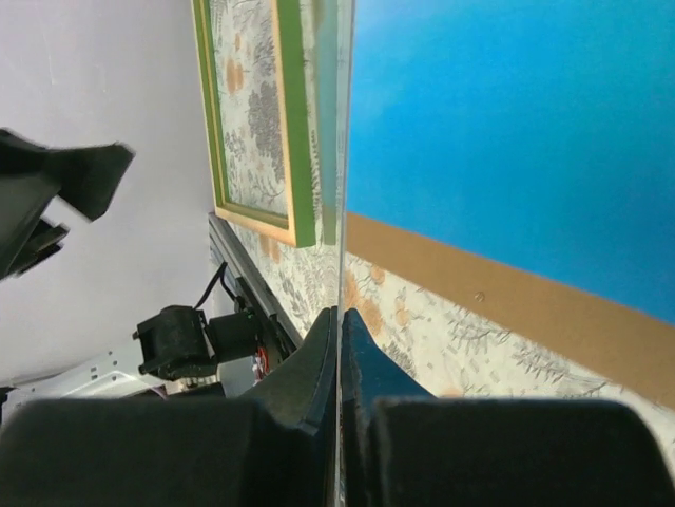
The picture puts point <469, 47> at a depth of 8.6 in.
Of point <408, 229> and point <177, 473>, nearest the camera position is point <177, 473>.
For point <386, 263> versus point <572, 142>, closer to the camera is point <572, 142>.
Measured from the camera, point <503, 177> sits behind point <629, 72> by 2.2 in.
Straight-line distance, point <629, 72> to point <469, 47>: 3.2 in.
